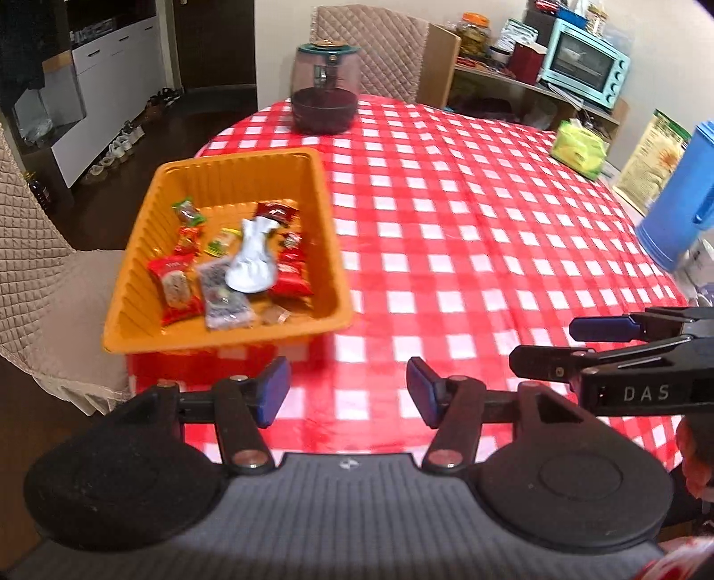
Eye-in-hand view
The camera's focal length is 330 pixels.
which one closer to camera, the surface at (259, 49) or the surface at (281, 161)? It's the surface at (281, 161).
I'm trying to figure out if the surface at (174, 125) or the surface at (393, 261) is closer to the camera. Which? The surface at (393, 261) is nearer the lens.
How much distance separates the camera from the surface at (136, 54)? Estimated at 1.784 metres.
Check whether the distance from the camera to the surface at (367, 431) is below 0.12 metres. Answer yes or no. No
